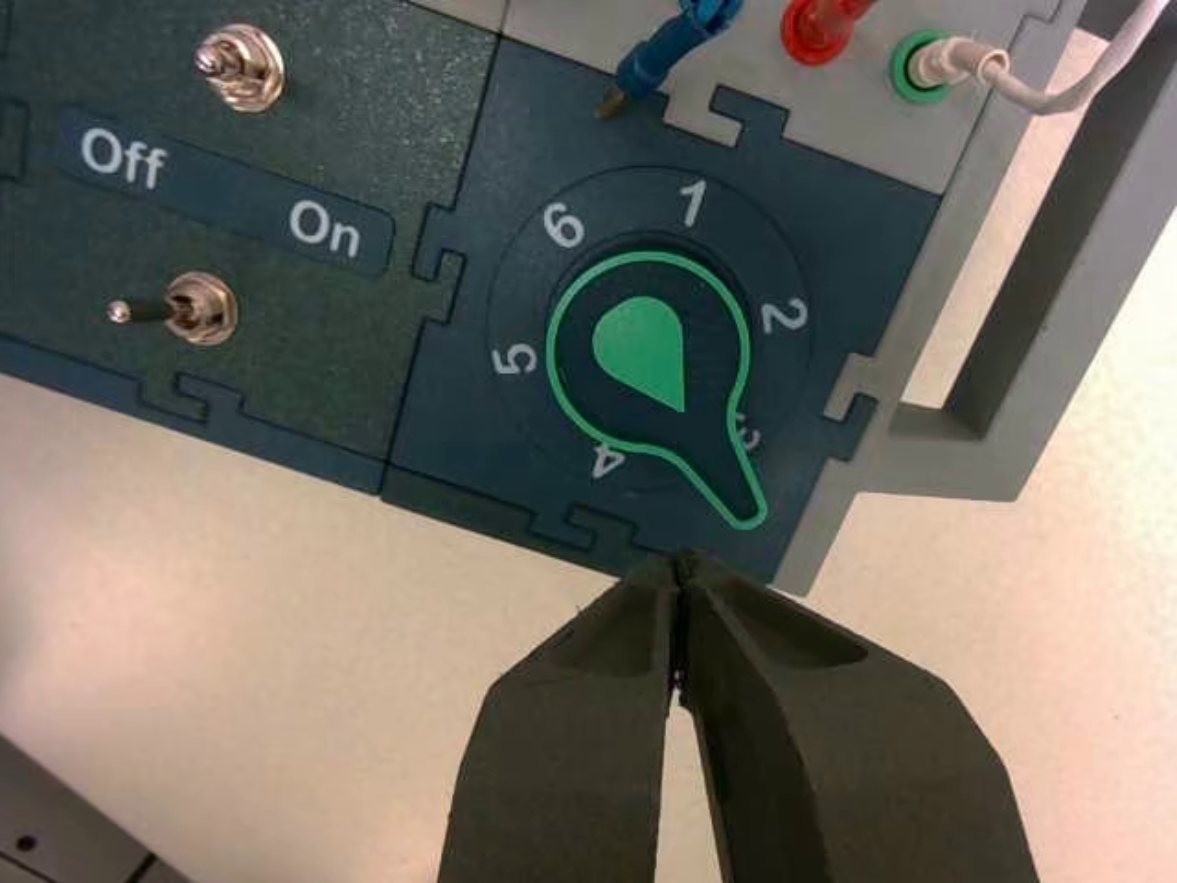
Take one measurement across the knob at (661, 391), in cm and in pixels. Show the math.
Real size ≈ 3.9 cm
Endpoints: (557, 402), (745, 383)
Size in pixels = √((745 - 557)² + (402 - 383)²) = 189 px
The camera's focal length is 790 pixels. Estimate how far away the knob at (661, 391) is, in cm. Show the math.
Depth = focal length × real size / size in pixels = 790 × 3.9 / 189 = 16.3 cm
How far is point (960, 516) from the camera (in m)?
0.286
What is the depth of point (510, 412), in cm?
18.7
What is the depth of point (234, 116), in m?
0.169
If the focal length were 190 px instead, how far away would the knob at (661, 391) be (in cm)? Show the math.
Depth = focal length × real size / size in pixels = 190 × 3.9 / 189 = 3.9 cm
